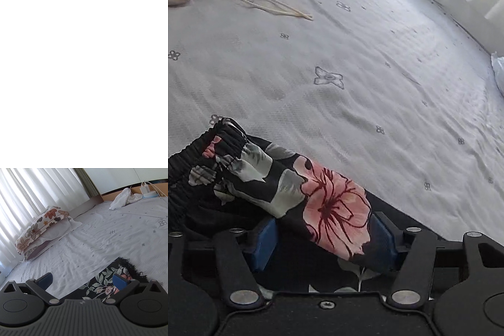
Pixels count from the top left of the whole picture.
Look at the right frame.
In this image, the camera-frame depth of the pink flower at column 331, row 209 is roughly 17.9 cm.
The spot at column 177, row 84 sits 19.4 cm from the camera.
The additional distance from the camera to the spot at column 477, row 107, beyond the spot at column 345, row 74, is 23.5 cm.
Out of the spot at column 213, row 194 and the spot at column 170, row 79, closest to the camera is the spot at column 213, row 194.
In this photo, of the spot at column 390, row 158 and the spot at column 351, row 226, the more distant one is the spot at column 390, row 158.
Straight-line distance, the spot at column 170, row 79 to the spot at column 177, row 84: 0.9 cm.
